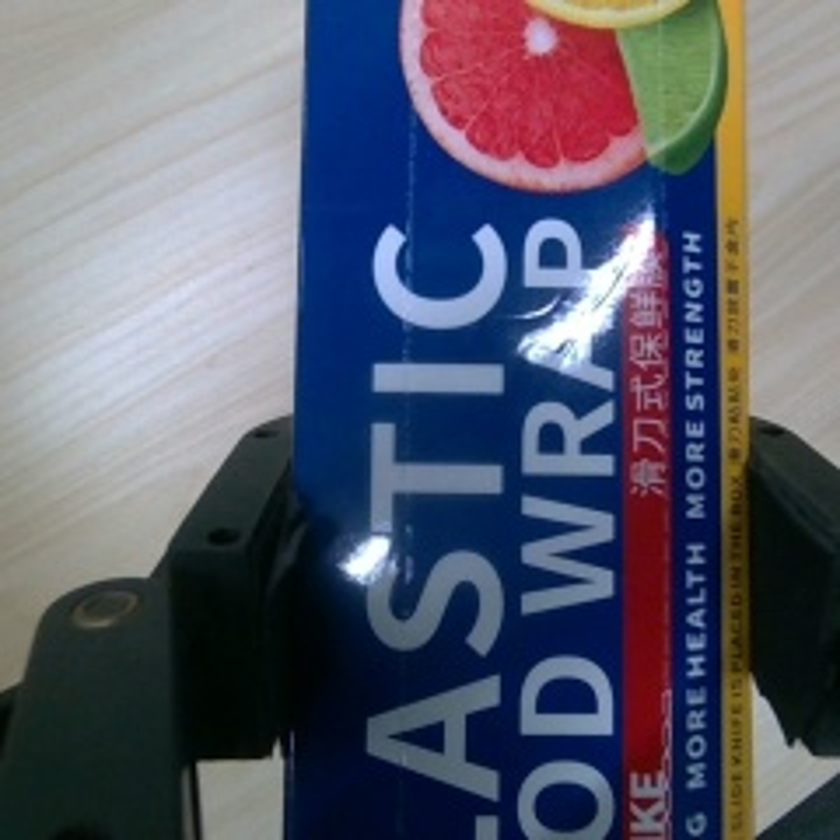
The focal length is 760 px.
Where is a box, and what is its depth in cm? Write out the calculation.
Pixel: (523, 362)
Edges: (299, 419), (743, 419)
Apparent size = 743 - 299 = 444 px
Physical size ≈ 5.1 cm
Distance from the camera = focal length · physical size / apparent size = 760 · 5.1 / 444 = 8.7 cm
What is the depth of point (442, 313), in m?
0.087
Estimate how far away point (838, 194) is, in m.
0.311
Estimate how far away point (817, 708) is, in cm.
7.5
